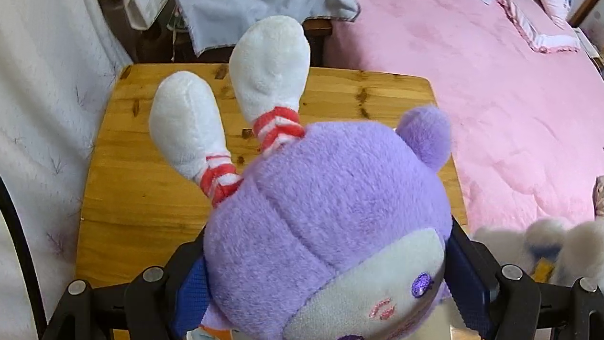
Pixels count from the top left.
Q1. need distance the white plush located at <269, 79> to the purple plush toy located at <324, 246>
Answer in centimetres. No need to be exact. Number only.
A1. 5

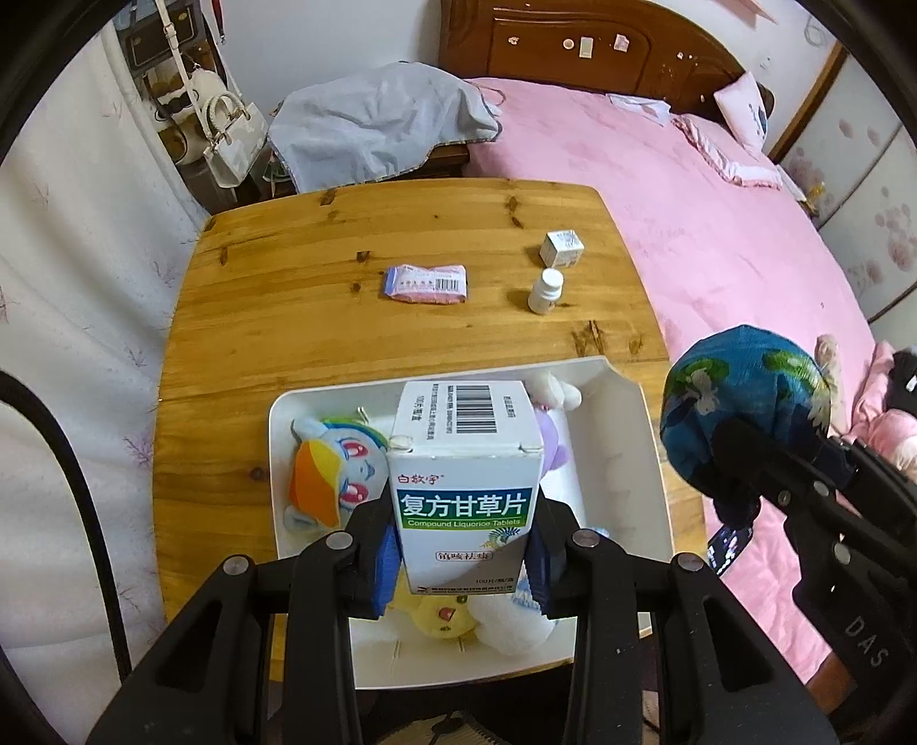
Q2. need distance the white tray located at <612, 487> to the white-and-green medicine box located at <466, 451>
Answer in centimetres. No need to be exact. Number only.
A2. 31

